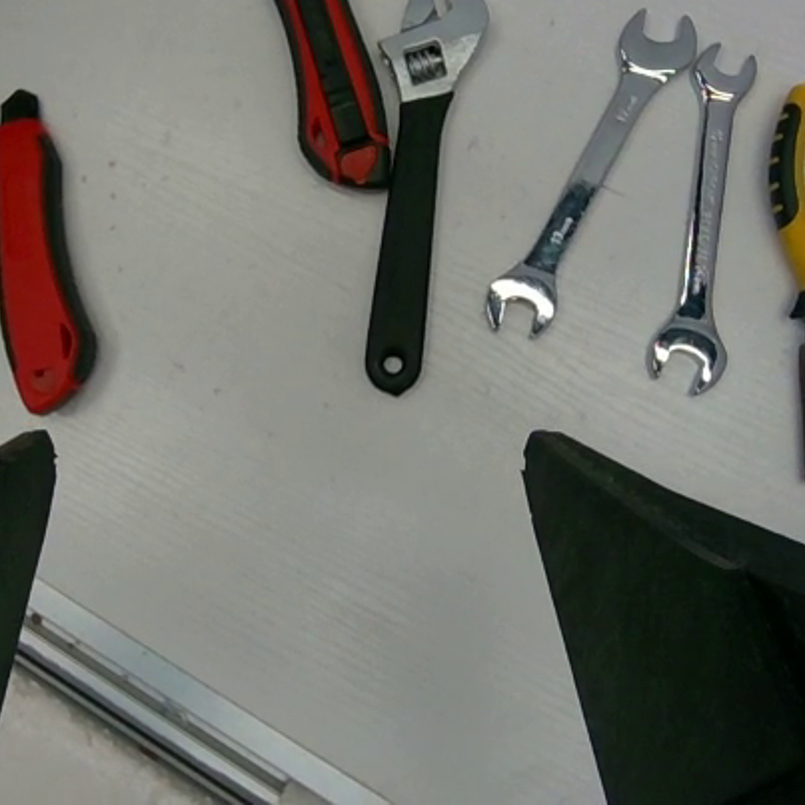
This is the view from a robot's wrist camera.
Pulling the spanner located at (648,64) to centre it in the picture: is the trailing edge its right or left side?
=> right
Would shifting the gripper slightly leftward, as seen by the camera, bring it nearer to the spanner?
=> no
